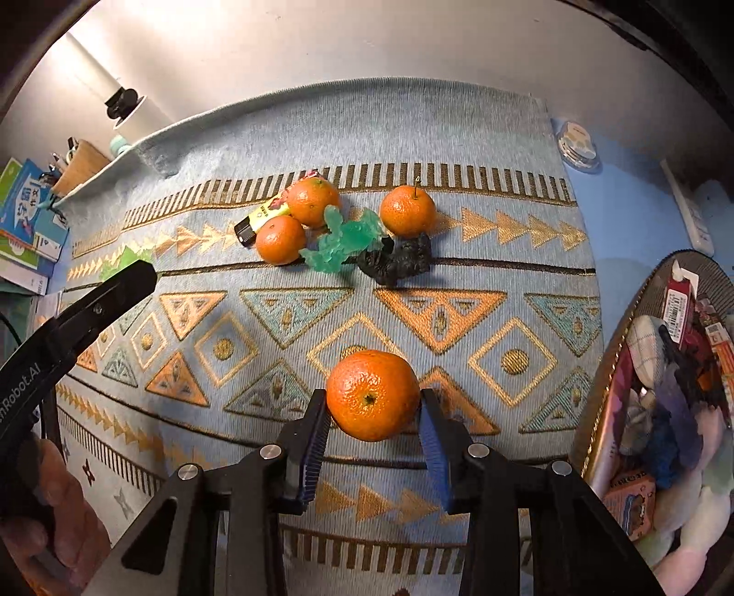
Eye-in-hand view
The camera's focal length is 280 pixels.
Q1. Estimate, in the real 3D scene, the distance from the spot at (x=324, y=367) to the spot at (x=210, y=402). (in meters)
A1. 0.096 m.

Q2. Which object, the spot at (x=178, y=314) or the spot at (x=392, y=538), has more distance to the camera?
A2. The spot at (x=178, y=314).

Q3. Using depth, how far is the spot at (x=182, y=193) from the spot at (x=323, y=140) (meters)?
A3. 0.146 m.

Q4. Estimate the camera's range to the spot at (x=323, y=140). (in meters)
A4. 0.210 m.

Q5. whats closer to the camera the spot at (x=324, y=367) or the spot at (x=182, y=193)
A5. The spot at (x=324, y=367).

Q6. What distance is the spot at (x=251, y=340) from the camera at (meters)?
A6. 0.186 m.

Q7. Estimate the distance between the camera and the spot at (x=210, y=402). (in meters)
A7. 0.182 m.

